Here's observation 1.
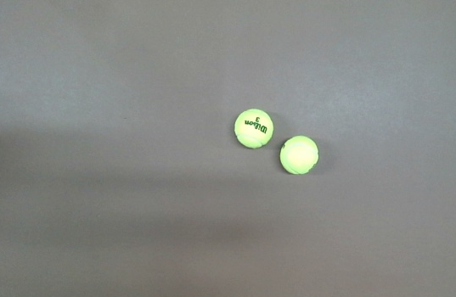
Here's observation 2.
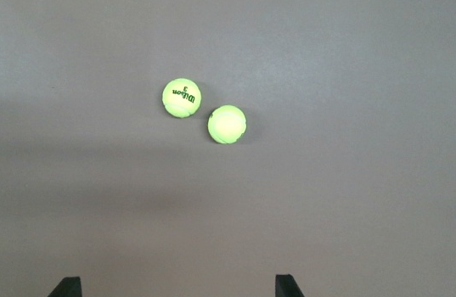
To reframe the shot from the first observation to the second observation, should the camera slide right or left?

right

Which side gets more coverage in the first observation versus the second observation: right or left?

left

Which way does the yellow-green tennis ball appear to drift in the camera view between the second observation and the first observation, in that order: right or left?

right

